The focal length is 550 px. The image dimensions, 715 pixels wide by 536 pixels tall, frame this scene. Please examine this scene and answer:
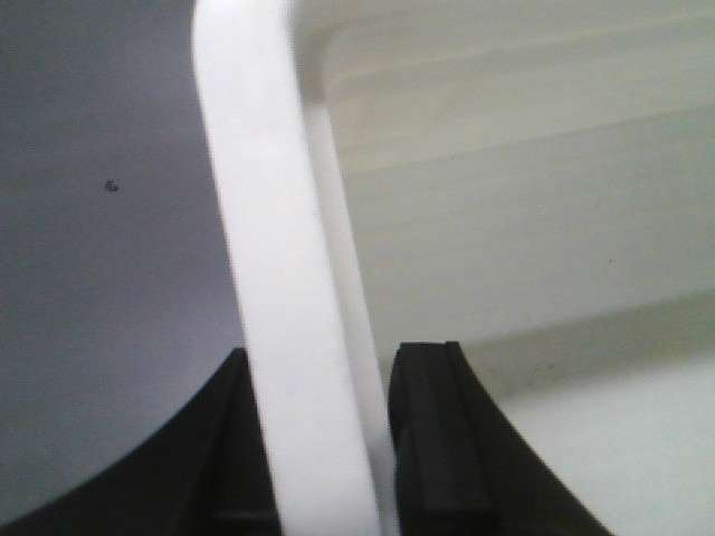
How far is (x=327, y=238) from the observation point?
9.0 centimetres

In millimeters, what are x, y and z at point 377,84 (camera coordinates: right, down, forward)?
(9, -47, 161)

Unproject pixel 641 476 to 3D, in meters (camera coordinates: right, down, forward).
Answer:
(0.156, 0.122, 0.292)

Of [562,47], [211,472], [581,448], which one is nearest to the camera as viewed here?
[211,472]

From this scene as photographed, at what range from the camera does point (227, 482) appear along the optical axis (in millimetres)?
78

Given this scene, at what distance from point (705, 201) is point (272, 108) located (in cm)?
31.3

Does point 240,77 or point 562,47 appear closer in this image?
point 240,77

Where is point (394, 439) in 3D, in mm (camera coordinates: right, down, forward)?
(9, 34, 96)

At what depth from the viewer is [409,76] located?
0.162m

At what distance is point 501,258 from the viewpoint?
1.010ft

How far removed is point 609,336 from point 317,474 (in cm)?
27.7

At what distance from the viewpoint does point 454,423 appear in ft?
0.286

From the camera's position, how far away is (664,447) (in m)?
0.295

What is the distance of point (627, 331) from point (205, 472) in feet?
0.971

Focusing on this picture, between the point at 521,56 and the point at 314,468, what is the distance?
0.141 meters

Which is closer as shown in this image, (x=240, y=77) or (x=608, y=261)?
(x=240, y=77)

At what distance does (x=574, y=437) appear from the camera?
29.6 centimetres

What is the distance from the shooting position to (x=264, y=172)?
88mm

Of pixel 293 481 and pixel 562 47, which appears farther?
pixel 562 47

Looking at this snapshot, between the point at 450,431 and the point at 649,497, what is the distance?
0.270 meters

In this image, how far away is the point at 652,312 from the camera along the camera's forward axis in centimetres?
31.3

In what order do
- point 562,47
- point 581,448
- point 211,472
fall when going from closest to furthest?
1. point 211,472
2. point 562,47
3. point 581,448

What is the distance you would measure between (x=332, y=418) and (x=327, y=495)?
0.40 inches
